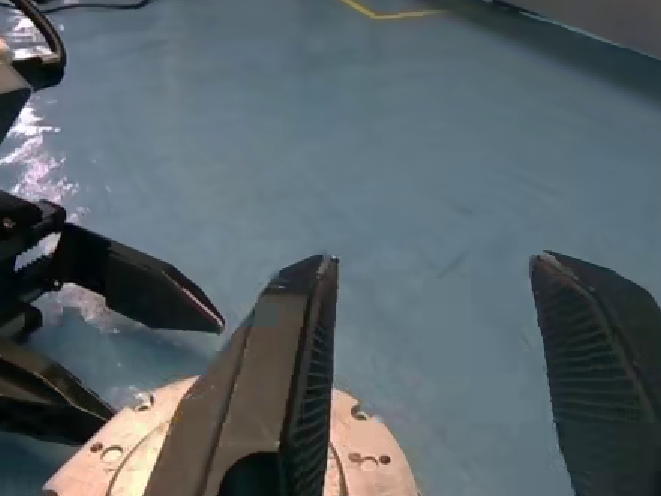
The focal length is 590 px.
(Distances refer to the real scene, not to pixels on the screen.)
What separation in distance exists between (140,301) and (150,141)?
20.7 centimetres

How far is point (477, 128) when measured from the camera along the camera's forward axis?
1.477 ft

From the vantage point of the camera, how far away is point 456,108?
1.586 feet

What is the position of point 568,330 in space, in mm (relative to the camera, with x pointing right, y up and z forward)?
(34, -12, 83)

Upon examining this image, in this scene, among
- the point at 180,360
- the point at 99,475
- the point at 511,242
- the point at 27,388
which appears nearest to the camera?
the point at 99,475

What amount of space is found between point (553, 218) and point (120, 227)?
24.5 centimetres

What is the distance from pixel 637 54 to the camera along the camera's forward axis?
2.094 feet

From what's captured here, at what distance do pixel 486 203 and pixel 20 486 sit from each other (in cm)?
26.8

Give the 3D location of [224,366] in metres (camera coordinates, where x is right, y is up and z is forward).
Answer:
(-0.012, -0.014, 0.072)

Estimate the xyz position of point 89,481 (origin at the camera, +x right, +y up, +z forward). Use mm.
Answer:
(-56, -55, 146)

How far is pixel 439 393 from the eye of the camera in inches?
8.96

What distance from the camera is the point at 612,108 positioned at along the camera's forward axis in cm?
49.4

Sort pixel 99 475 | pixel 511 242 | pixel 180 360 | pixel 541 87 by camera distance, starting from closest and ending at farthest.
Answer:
pixel 99 475 → pixel 180 360 → pixel 511 242 → pixel 541 87

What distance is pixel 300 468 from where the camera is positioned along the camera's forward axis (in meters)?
0.067

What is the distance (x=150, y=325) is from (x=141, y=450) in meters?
0.098

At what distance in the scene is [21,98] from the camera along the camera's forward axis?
200mm

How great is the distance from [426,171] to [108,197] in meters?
0.197

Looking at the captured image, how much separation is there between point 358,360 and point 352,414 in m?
0.072

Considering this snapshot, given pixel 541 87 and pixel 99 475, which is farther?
pixel 541 87

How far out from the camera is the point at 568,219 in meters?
0.340

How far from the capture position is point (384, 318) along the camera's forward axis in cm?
26.3

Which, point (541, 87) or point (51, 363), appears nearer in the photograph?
point (51, 363)

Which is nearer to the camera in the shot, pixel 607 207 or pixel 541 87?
pixel 607 207
